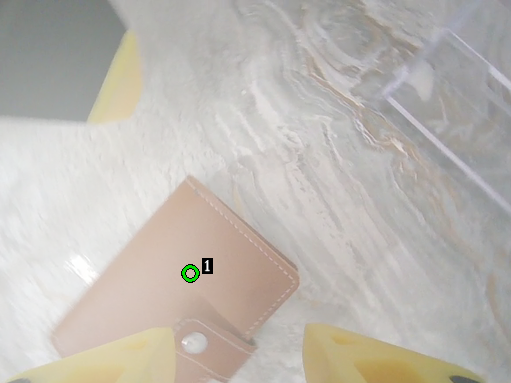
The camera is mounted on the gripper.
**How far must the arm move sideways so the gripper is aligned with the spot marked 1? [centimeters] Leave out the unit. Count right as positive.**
-2

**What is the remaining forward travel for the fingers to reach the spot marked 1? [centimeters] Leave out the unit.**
6

